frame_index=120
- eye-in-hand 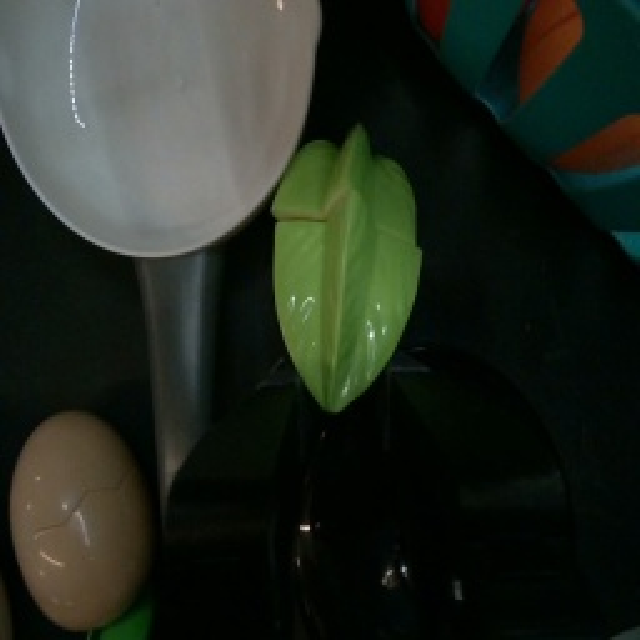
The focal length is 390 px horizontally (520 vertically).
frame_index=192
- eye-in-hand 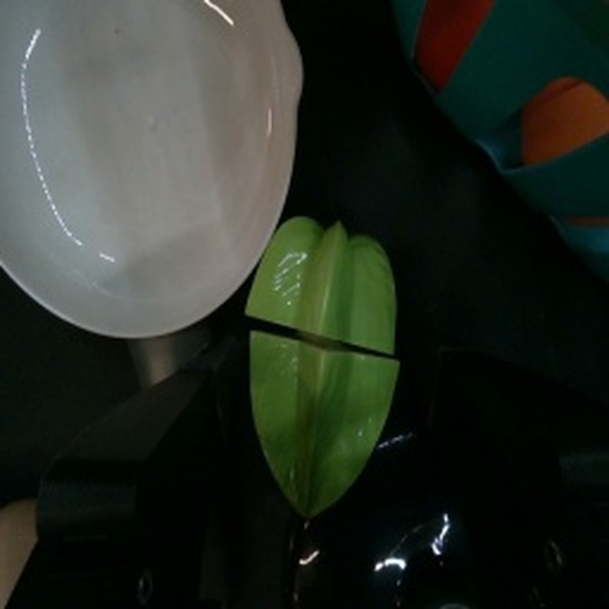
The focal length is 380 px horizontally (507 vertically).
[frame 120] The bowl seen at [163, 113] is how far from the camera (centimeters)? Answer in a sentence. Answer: The camera is 15.9 cm from the bowl seen at [163, 113].
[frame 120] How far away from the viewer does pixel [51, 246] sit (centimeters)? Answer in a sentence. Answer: It's about 16.7 cm away.
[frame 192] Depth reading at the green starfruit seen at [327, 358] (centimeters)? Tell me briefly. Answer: 11.2 cm, roughly.
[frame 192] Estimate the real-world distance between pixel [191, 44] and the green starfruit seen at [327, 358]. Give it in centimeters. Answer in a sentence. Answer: It comes to 11.0 cm.
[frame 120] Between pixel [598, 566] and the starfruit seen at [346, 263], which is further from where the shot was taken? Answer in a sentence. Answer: That's pixel [598, 566].
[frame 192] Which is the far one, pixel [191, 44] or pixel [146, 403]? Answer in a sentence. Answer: I'd go with pixel [191, 44].
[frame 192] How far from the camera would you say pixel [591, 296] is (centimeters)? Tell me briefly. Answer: Around 15.2 cm.
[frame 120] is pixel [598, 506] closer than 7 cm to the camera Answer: No
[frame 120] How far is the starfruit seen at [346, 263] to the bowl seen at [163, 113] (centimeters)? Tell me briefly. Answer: Roughly 10.7 cm in a straight line.
